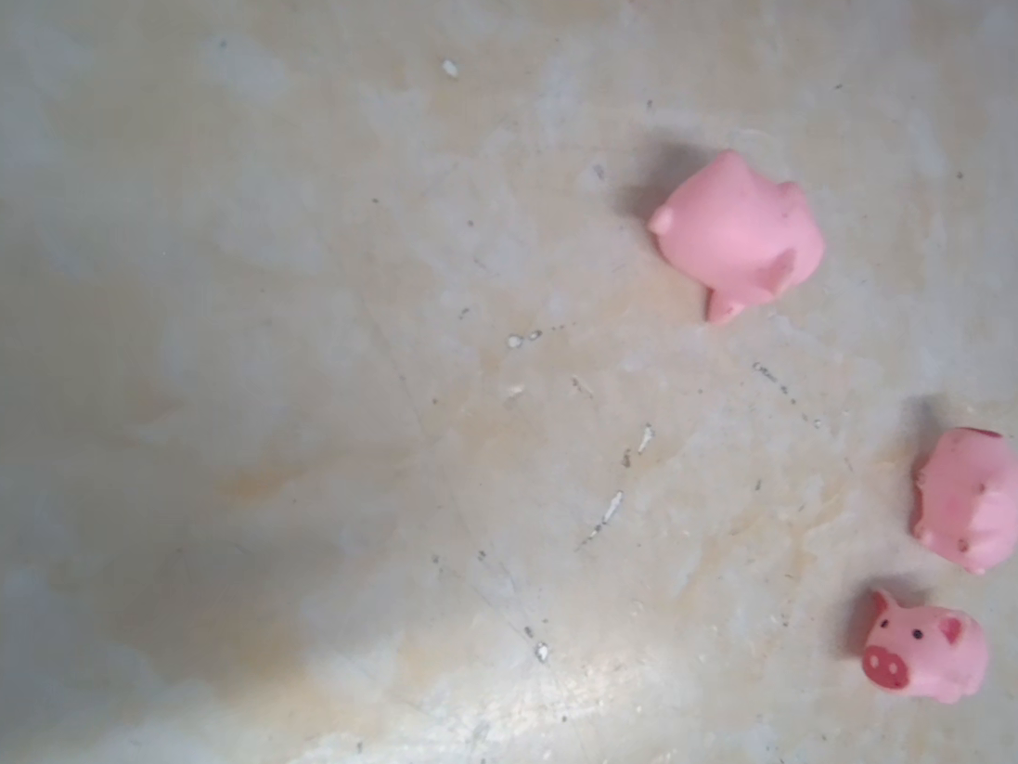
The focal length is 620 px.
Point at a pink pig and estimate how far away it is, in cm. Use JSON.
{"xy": [735, 228], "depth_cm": 16.0}
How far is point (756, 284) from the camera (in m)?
0.169
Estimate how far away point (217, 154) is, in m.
0.133
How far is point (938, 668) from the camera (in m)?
0.198
